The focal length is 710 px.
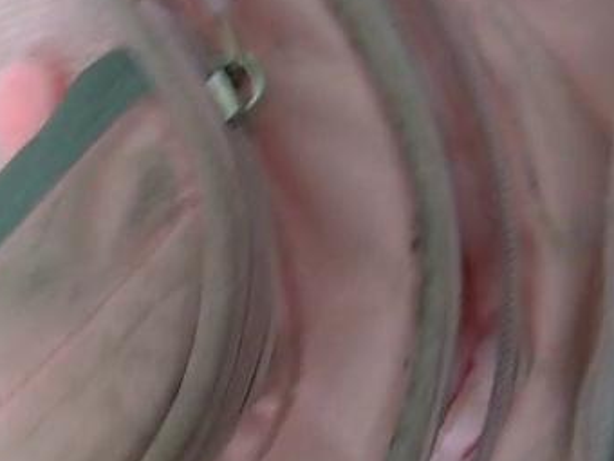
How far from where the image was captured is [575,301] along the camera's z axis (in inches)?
5.37

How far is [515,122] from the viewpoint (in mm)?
145

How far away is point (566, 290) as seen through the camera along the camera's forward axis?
13.7 cm

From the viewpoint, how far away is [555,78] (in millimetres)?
146

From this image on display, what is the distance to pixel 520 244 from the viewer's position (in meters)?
0.140

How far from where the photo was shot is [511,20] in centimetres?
14.9

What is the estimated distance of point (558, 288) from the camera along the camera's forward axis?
0.137 metres
